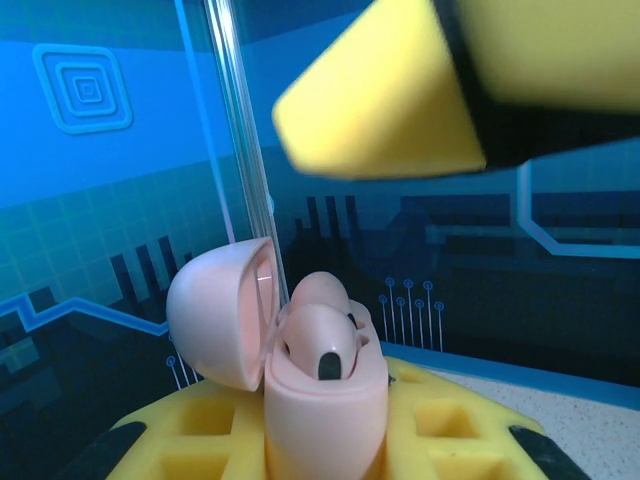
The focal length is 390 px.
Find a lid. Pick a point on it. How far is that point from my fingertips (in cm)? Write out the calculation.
Where the fingertips would meet: pixel (325, 382), depth ≈ 9.3 cm
Lid: pixel (223, 299), depth ≈ 6.6 cm
Ahead = object depth - fingertip depth = 6.6 - 9.3 = -2.7 cm
Right of the fingertips ≈ -1.8 cm
Down from the fingertips ≈ -2.4 cm
Distance = √(ahead² + right² + down²) = √((-2.7)² + (-1.8)² + (-2.4)²) = 4.0 cm
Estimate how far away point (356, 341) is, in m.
0.069
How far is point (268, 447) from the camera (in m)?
0.062
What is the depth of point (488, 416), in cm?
6.8
